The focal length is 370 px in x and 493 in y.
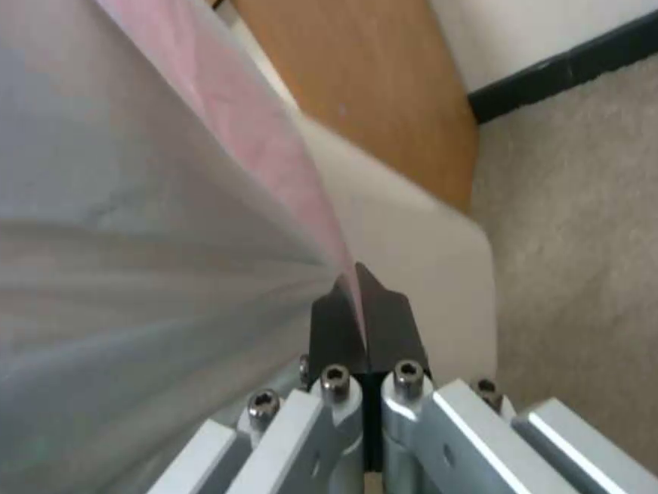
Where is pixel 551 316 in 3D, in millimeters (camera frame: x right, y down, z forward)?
(278, 65, 458)

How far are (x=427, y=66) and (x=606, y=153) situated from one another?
26.3cm

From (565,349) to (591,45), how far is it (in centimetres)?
35.2

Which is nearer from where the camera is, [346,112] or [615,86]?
[346,112]

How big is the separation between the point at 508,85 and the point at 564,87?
0.08 meters

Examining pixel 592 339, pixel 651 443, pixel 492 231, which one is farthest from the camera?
pixel 492 231

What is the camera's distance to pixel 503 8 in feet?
1.84

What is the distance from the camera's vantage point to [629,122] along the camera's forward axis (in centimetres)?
50.2

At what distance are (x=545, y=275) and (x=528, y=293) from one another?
28mm

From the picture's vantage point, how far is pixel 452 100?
0.62m

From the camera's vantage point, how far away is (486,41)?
0.60 metres

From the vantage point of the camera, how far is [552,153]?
56.2 centimetres

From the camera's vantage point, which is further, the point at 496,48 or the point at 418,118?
the point at 496,48

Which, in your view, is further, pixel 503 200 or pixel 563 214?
pixel 503 200

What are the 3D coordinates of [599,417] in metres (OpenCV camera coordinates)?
(0.283, 0.134, 0.382)

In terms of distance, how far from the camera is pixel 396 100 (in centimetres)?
48.7

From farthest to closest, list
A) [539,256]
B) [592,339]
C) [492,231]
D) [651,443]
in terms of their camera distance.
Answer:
1. [492,231]
2. [539,256]
3. [592,339]
4. [651,443]

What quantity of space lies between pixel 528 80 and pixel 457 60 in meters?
0.12

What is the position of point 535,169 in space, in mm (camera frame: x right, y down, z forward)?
(321, -91, 570)

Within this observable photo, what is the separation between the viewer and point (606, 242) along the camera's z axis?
455mm

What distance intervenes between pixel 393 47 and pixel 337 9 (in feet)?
0.36

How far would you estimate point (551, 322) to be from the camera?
1.492 ft

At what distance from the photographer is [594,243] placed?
464 millimetres
